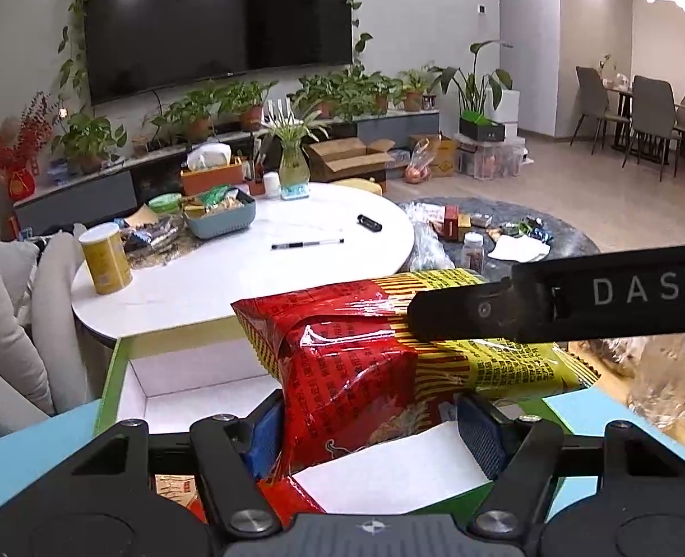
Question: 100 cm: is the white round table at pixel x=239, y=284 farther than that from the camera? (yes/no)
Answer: no

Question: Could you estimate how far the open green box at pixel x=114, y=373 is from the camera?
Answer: about 28 cm

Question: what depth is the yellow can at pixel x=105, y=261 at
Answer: about 70 cm

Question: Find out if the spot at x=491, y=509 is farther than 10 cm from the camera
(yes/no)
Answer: no

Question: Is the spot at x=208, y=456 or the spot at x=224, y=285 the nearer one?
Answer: the spot at x=208, y=456

